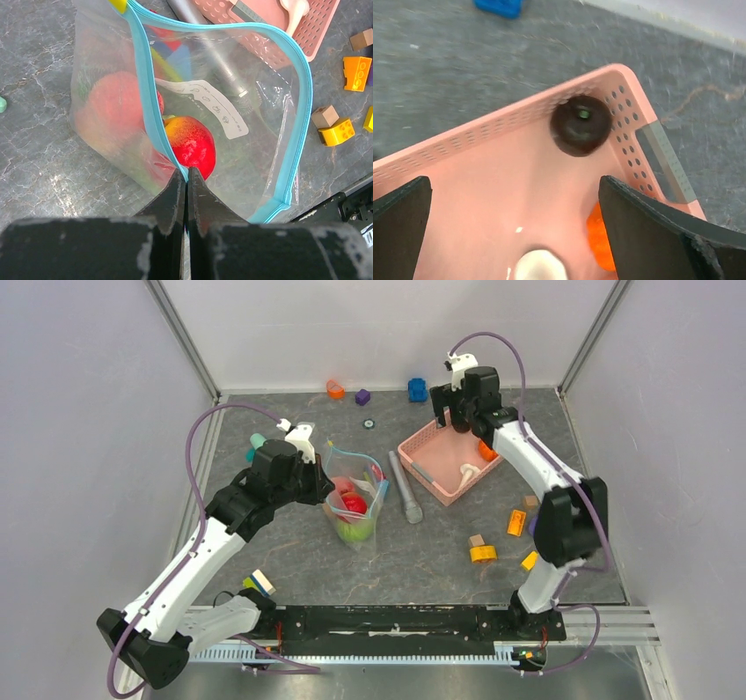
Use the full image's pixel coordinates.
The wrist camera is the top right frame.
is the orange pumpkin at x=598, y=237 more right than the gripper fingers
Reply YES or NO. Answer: YES
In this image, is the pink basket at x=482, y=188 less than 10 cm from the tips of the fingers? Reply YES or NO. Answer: NO
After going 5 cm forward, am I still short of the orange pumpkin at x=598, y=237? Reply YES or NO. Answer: NO
